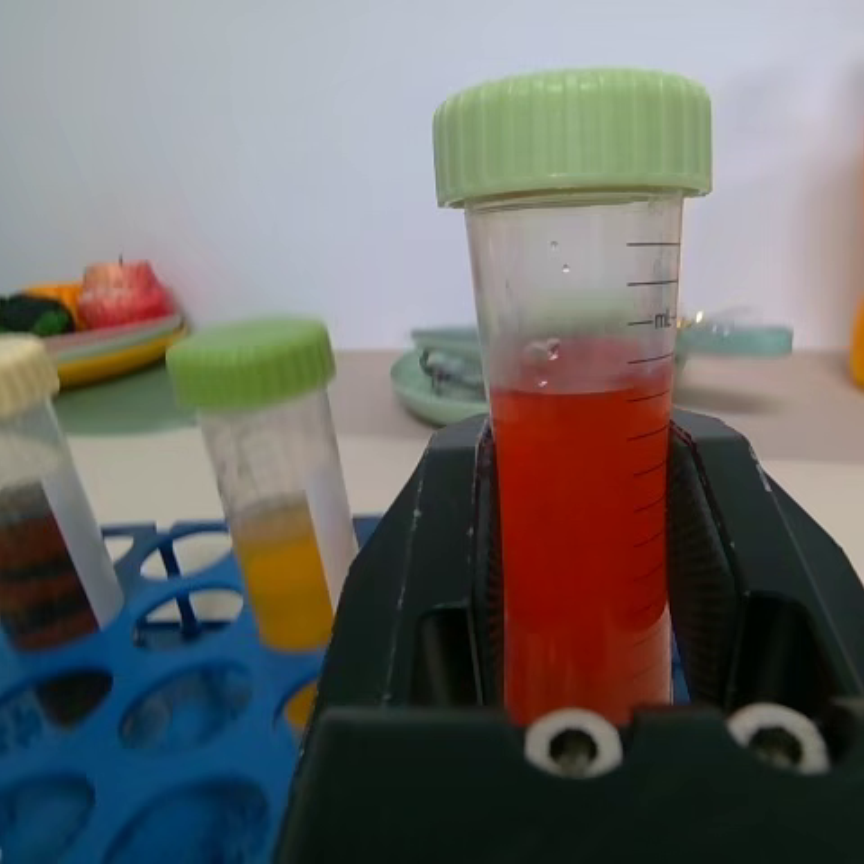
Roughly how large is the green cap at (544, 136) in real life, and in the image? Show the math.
Actual size ~ 3.0 cm
Endpoints: (433, 141), (710, 129)
Size in the image = sqrt((710 - 433)**2 + (141 - 129)**2) = 277 px
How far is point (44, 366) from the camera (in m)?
0.163
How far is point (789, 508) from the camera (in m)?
0.075
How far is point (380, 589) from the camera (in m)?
0.067
